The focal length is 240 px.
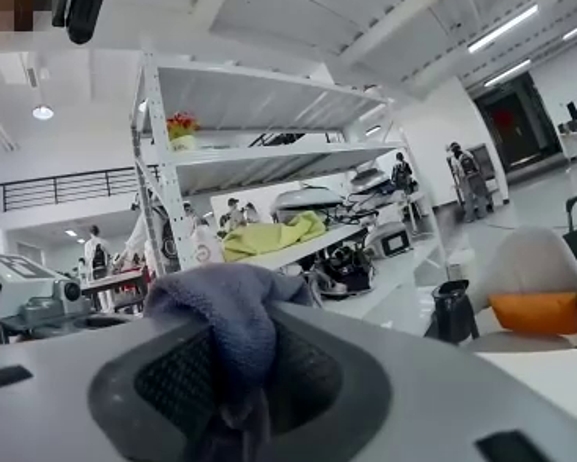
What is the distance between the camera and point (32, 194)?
13.235 feet

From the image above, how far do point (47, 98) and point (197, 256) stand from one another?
697.0cm

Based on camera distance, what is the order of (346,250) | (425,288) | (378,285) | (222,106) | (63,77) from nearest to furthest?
(222,106) < (378,285) < (346,250) < (425,288) < (63,77)

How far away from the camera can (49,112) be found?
3693 millimetres

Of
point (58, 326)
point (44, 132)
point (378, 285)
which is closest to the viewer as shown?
point (58, 326)

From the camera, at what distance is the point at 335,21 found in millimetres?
1980

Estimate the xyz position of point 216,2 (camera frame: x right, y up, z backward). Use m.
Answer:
(-0.457, 1.618, -1.157)

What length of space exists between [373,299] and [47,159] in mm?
7707

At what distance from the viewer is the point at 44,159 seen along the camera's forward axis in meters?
4.129

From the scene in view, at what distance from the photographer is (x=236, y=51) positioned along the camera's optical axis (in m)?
1.672

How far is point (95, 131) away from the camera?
4.907 m

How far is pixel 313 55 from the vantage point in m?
2.281

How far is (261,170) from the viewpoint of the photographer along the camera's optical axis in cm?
130.0

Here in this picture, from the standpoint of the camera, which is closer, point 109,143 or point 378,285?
point 378,285

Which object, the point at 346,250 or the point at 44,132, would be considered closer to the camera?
the point at 346,250

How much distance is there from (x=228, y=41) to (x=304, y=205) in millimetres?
1585

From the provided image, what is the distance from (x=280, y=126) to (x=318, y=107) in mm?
342

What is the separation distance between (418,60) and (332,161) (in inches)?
138.89

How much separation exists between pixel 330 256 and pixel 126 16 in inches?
91.23

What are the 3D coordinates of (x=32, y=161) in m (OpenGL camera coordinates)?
(-6.743, 1.560, -3.910)

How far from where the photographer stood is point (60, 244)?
5.669m

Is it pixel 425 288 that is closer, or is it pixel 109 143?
pixel 425 288

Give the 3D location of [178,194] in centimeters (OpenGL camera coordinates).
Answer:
(-34.4, 11.0, -68.6)
